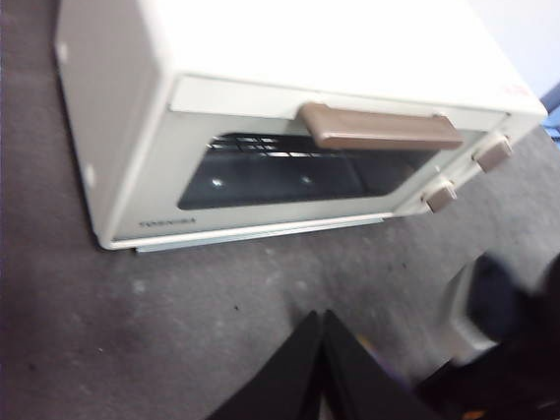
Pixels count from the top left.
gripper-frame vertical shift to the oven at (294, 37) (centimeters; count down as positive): -8
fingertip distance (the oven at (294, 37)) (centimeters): 19
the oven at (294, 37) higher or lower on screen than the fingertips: higher
